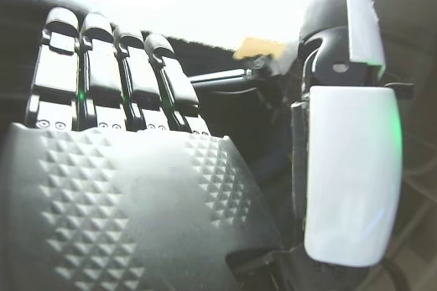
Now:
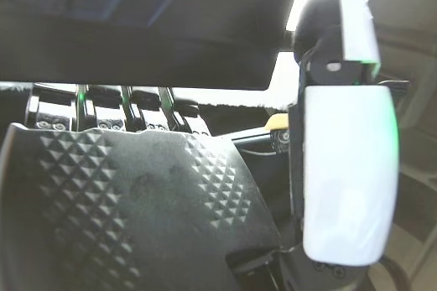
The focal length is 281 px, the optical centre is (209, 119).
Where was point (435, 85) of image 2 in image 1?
[424, 83]
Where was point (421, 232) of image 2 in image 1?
[394, 228]
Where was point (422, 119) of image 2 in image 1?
[407, 116]
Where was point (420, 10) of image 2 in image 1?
[417, 4]
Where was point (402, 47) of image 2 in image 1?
[395, 41]
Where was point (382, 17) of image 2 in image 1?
[378, 8]
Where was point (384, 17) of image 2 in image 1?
[381, 9]
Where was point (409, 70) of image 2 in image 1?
[400, 65]
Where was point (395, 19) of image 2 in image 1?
[391, 12]
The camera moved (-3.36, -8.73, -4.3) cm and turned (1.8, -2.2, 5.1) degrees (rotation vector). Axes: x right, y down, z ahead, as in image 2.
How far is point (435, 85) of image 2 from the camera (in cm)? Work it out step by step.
Same point in image 1: (424, 83)
Lens distortion: too large to triangulate
Depth by eye ~ 174.1 cm
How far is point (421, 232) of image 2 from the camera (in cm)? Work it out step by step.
Same point in image 1: (394, 228)
Lens distortion: too large to triangulate
Depth by eye ~ 189.1 cm
